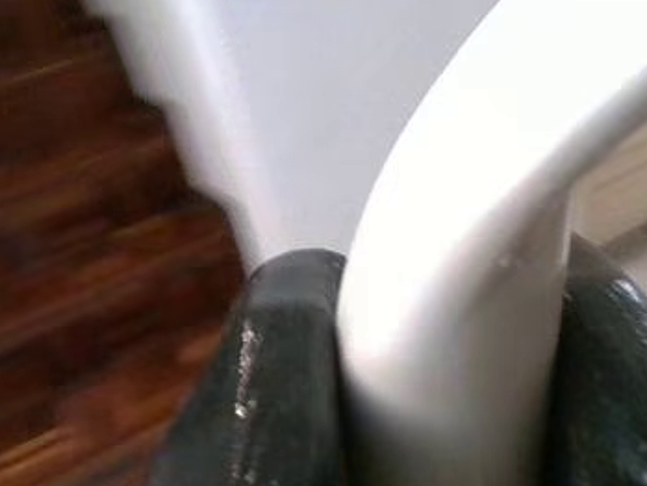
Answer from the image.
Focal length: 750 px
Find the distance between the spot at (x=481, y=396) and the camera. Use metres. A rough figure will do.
0.06 metres
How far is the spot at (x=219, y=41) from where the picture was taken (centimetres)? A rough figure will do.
101 centimetres
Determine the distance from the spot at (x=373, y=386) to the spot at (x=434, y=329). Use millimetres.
9 millimetres
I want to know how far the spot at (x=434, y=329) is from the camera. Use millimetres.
60 millimetres
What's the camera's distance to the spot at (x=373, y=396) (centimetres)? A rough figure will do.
7 centimetres
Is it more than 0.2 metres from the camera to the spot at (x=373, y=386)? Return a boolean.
False
